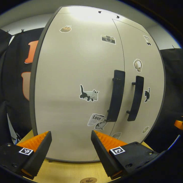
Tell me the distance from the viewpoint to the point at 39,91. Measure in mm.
Approximately 172 millimeters.

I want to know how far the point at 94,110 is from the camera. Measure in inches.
About 8 inches.

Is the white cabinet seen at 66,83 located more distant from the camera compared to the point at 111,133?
no

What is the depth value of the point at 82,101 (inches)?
Maybe 8 inches.

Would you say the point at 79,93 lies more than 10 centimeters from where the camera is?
yes

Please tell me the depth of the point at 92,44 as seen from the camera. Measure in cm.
Around 19 centimeters.

